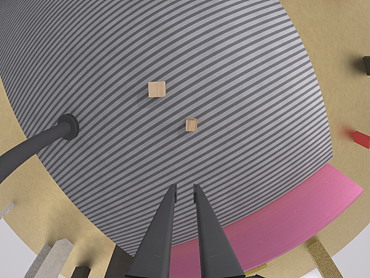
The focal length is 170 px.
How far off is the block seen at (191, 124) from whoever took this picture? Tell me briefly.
Estimated at 0.441 m.
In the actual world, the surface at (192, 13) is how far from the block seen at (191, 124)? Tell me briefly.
About 0.319 m.
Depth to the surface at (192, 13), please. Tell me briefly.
That's 0.368 m.
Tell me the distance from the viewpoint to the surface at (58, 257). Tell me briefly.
That's 1.303 m.
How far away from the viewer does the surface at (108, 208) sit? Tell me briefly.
0.578 m.
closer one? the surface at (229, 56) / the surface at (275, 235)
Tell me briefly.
The surface at (229, 56) sits closer.
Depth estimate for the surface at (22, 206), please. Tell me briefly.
About 1.470 m from the camera.
